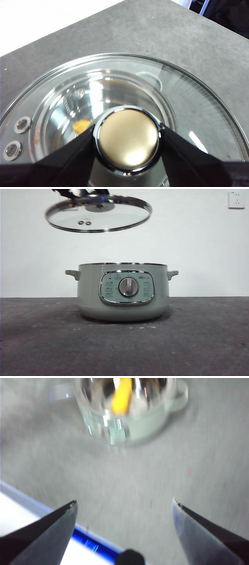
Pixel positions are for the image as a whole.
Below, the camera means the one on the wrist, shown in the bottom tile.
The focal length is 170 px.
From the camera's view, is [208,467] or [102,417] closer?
[102,417]

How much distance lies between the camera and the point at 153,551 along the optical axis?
0.388 meters

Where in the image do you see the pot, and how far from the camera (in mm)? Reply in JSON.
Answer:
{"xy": [148, 421], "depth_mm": 389}

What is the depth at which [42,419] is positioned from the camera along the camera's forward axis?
525 mm

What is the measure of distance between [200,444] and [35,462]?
1.473ft

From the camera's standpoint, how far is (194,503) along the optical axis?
1.379 feet

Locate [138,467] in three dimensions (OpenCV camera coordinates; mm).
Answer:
(29, -10, 461)

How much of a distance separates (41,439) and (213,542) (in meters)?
0.522

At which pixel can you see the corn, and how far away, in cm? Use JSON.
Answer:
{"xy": [122, 394], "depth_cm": 45.5}

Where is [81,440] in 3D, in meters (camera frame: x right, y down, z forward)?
(-0.132, -0.086, 0.497)

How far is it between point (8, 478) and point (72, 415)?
24.8cm

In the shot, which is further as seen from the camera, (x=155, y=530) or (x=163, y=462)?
(x=163, y=462)

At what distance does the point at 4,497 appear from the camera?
0.450 meters

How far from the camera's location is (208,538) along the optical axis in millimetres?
88

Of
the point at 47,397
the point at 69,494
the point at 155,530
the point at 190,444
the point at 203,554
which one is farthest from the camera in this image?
the point at 47,397

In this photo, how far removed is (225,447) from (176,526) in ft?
1.390

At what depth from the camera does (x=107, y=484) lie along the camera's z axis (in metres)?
0.448

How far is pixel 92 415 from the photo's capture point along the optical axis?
1.259 ft

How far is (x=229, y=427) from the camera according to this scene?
0.487 meters
